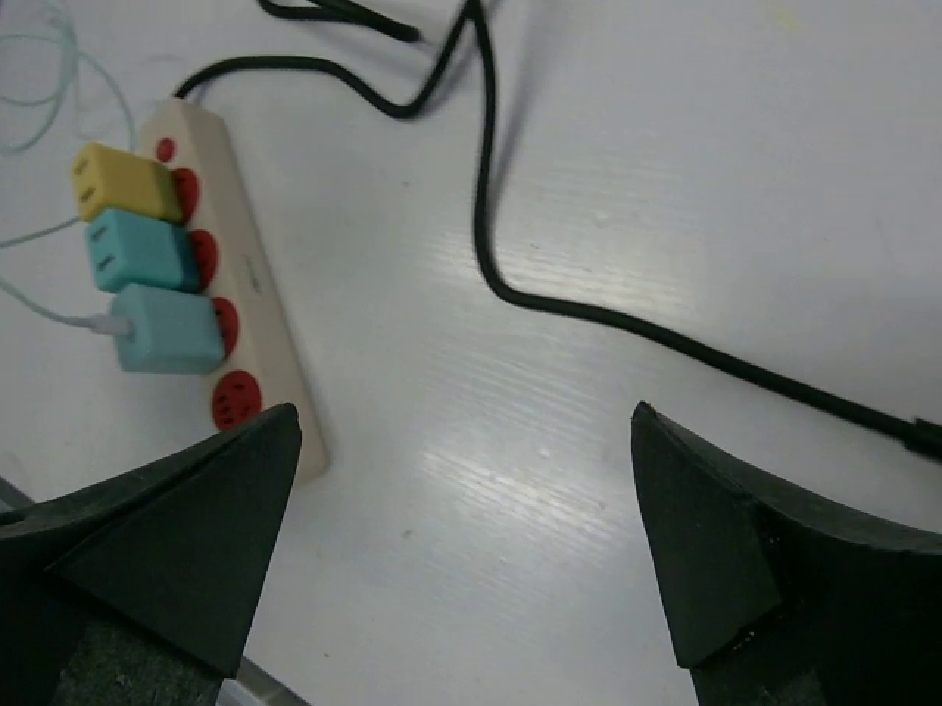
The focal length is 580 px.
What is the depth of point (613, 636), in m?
0.24
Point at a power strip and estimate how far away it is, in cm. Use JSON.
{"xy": [259, 375], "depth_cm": 30.8}
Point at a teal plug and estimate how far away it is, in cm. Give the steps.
Pixel: (174, 339)
Endpoints: (167, 290), (167, 372)
Apparent size = 372 - 290 = 82 px
Physical size ≈ 4.3 cm
Depth = focal length × physical size / apparent size = 580 × 4.3 / 82 = 30.4 cm
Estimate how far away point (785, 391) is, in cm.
21.9
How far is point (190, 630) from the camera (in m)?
0.10
